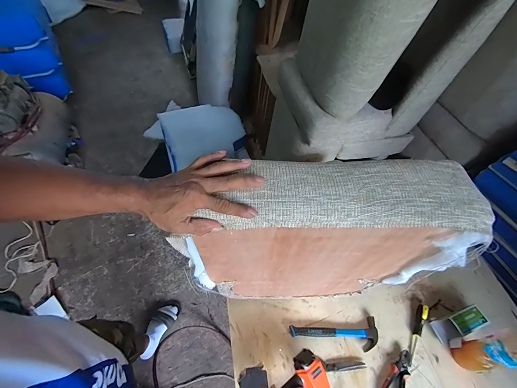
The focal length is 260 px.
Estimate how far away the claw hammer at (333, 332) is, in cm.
78.7
